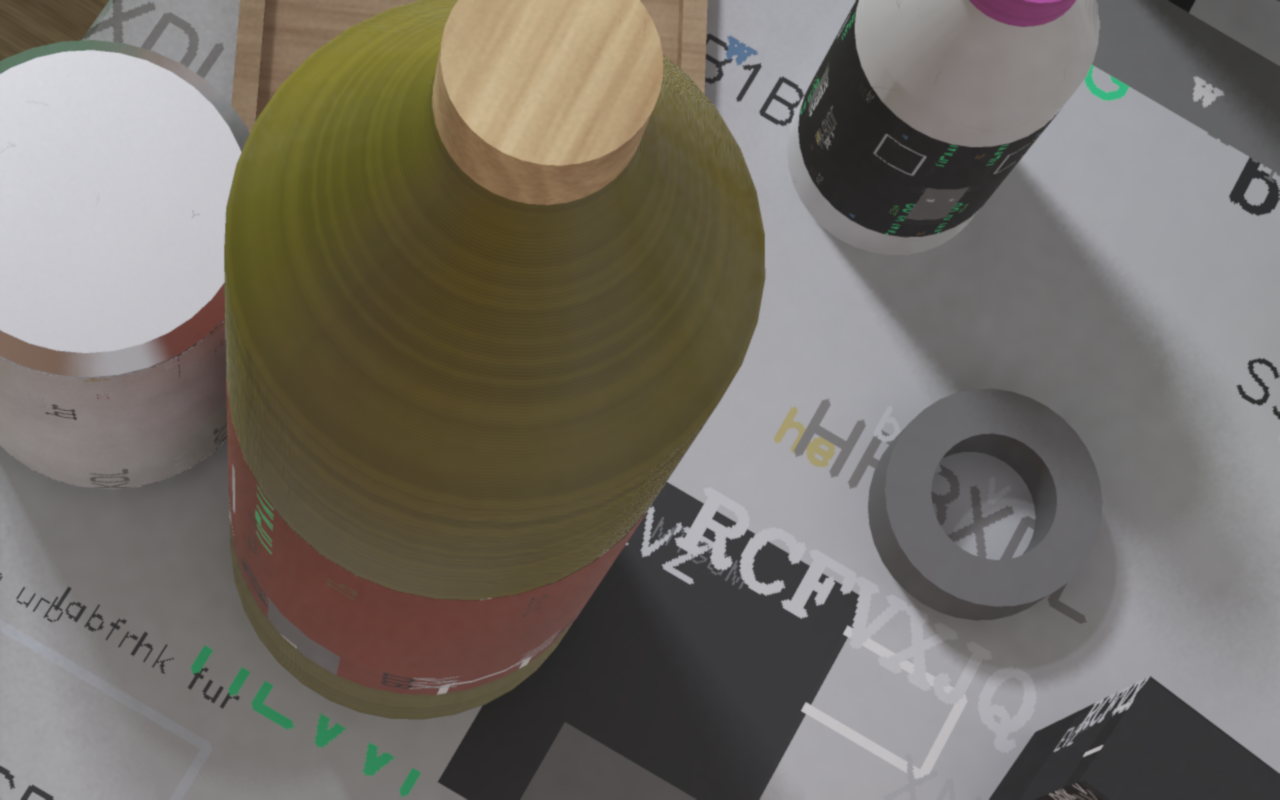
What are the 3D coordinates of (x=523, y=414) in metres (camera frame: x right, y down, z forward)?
(-0.018, 0.002, 0.404)

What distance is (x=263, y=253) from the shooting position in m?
0.414

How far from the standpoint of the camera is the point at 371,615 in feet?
1.714

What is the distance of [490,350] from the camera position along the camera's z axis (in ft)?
1.292

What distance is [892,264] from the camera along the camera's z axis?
27.18 inches

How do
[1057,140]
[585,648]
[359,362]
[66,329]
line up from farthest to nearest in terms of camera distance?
[1057,140] > [585,648] > [66,329] > [359,362]

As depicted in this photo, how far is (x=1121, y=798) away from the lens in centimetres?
57.0

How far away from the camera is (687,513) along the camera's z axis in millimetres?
665

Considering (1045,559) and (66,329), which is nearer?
(66,329)

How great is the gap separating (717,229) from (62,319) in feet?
0.601

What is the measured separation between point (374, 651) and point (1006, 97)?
0.612 ft

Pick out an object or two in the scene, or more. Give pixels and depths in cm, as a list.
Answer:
- can [112,262]: 54.7 cm

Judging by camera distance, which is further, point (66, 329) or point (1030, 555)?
point (1030, 555)

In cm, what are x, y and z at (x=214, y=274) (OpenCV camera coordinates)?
(-8.8, -2.6, 55.0)

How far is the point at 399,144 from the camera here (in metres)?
0.383

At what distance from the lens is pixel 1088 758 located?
1.895ft

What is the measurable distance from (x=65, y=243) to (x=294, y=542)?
0.091 m

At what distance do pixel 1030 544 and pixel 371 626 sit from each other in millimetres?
207
